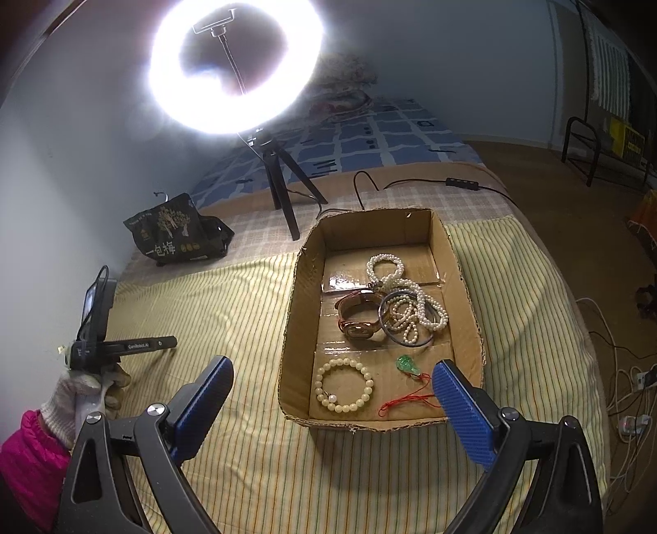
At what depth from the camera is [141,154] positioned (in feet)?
1.92

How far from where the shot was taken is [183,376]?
0.992ft

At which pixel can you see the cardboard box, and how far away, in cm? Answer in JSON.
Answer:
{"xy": [302, 296], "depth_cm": 28.6}

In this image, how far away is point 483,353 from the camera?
0.18m

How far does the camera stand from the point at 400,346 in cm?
26.2

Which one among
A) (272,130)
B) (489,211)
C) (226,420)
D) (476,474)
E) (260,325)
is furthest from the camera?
(272,130)

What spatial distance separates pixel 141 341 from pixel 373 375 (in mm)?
284

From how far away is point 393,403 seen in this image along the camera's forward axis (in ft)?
0.74

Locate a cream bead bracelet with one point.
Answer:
(345, 384)

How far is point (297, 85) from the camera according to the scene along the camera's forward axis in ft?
0.91

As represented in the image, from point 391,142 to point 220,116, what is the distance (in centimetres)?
55.9

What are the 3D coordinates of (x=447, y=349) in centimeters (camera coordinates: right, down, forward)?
(12.4, 6.8, 24.4)

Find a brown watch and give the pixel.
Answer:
(359, 316)

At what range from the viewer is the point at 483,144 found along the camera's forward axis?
1.27 m

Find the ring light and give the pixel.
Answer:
(234, 66)

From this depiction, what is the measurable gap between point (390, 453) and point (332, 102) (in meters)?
1.18

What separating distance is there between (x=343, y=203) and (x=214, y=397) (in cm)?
44.2

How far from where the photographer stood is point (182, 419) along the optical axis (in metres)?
0.07

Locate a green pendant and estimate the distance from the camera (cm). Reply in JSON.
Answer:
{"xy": [407, 364], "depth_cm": 24.2}

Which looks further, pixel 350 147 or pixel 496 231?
pixel 350 147

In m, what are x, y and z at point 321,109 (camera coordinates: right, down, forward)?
(-0.041, -0.774, 0.913)

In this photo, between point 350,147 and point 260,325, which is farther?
point 350,147
